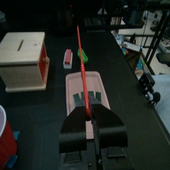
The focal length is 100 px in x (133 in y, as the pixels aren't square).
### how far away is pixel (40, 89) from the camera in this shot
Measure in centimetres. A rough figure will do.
around 38 centimetres

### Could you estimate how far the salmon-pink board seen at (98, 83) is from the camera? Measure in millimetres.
around 408 millimetres

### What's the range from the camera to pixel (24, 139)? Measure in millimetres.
around 286 millimetres

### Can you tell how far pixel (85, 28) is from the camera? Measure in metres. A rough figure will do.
around 0.64 metres

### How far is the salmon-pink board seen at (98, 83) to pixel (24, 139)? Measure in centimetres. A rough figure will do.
around 28 centimetres

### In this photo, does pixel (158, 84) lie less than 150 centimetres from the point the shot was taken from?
yes

